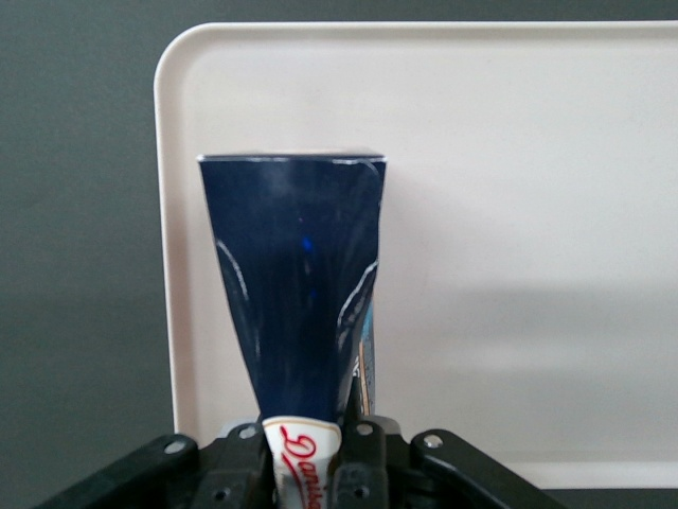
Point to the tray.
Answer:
(529,212)

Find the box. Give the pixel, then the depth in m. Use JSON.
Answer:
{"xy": [298, 276], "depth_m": 0.076}

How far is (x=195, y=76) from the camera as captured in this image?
21.7 centimetres

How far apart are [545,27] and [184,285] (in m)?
0.239

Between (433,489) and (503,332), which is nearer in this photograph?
(433,489)

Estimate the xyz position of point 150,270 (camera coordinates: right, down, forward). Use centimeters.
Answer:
(-10.7, 0.6, 23.0)

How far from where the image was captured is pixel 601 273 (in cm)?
23.4

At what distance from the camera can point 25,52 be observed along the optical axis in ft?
0.702

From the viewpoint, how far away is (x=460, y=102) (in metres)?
0.220

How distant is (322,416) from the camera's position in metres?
0.087

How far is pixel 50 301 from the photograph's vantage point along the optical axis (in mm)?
231

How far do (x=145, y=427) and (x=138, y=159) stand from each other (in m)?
0.155

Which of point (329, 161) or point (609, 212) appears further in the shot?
point (609, 212)

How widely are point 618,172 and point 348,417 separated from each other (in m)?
0.207

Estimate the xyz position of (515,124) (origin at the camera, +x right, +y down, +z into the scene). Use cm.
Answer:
(9.5, -7.4, 22.3)

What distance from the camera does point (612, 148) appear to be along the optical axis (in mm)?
225

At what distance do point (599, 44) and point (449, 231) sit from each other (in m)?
0.126

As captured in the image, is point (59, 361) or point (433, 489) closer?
point (433, 489)

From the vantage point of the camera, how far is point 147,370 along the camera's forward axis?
23.7cm
